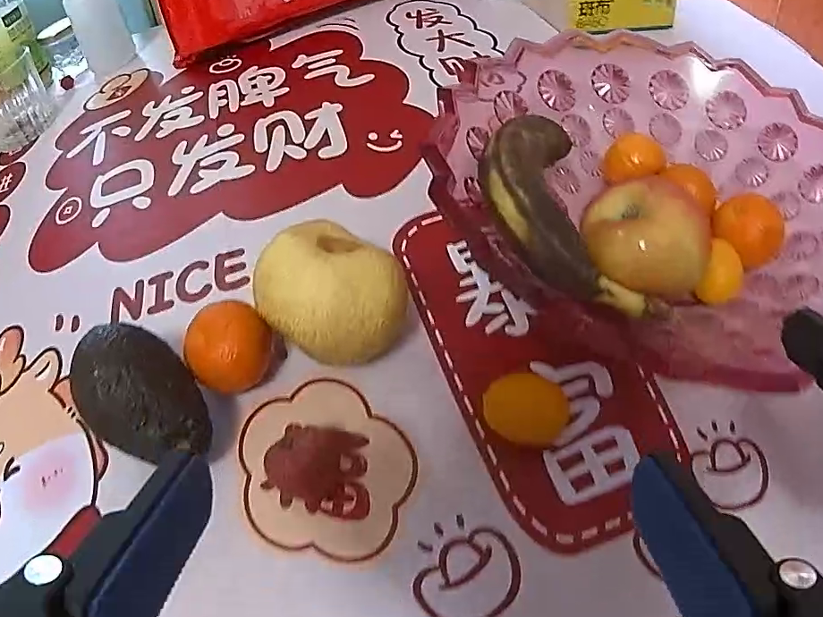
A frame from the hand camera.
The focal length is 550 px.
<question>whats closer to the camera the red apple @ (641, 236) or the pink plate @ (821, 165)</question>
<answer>the red apple</answer>
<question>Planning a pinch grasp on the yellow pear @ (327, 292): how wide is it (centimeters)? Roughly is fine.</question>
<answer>7 centimeters</answer>
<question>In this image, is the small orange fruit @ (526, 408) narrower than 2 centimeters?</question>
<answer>nope</answer>
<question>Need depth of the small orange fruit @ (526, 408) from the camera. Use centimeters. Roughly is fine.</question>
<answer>22 centimeters</answer>
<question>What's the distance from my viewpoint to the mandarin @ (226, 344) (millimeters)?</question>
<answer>241 millimeters</answer>
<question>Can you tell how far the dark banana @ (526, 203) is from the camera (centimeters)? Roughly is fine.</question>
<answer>23 centimeters</answer>
